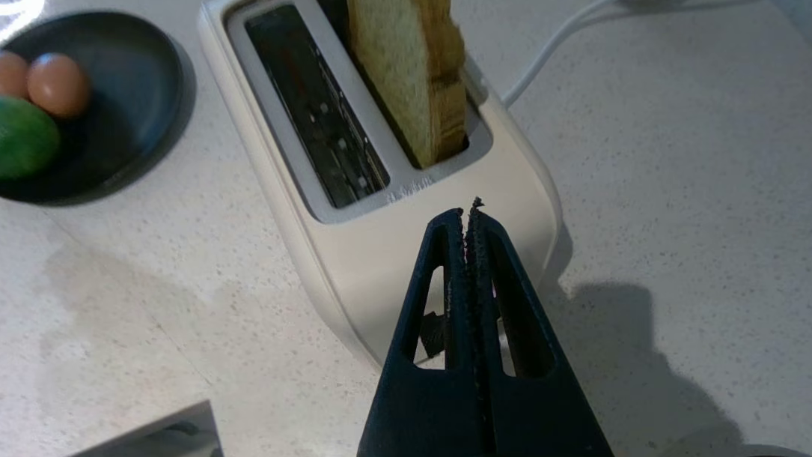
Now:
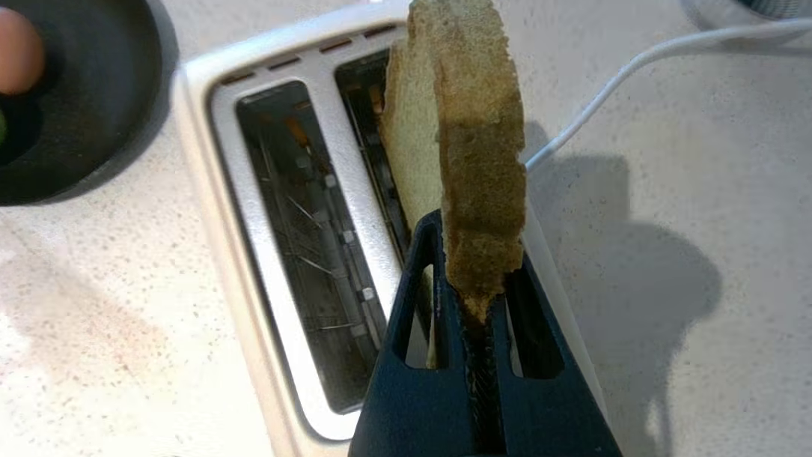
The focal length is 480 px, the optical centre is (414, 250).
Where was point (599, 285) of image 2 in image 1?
[569, 202]
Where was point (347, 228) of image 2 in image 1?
[334, 90]
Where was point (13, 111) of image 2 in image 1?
[65, 133]
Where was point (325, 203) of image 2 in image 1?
[316, 78]
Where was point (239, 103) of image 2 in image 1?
[248, 24]
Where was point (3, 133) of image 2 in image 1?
[57, 146]
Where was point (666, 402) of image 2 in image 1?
[650, 293]
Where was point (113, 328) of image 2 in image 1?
[147, 294]
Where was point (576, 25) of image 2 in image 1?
[511, 12]
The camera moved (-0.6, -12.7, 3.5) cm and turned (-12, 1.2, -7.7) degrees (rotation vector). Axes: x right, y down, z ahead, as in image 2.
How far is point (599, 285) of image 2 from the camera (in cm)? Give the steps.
Same point in image 1: (569, 202)
Lens distortion: small
Corrected for the turn = (569, 202) rotated by (12, -1.2, 7.7) degrees = (576, 119)
Parallax in y = 119 - 285 = -166 px
Pixels from centre = 119 - 250 = -131 px
Depth = (focal length * move down - pixels from centre * move ahead) / parallax = (480 * (-12.7) - (-131) * 3.5) / (-166) = (-6096 - (-458.5)) / (-166) = -5637.5 / (-166) = 34.0 cm
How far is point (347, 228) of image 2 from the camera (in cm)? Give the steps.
Same point in image 1: (334, 90)
Lens distortion: small
Corrected for the turn = (334, 90) rotated by (12, -1.2, 7.7) degrees = (347, -44)
Parallax in y = -44 - 228 = -272 px
Pixels from centre = -44 - 250 = -294 px
Depth = (focal length * move down - pixels from centre * move ahead) / parallax = (480 * (-12.7) - (-294) * 3.5) / (-272) = (-6096 - (-1029)) / (-272) = -5067 / (-272) = 18.6 cm
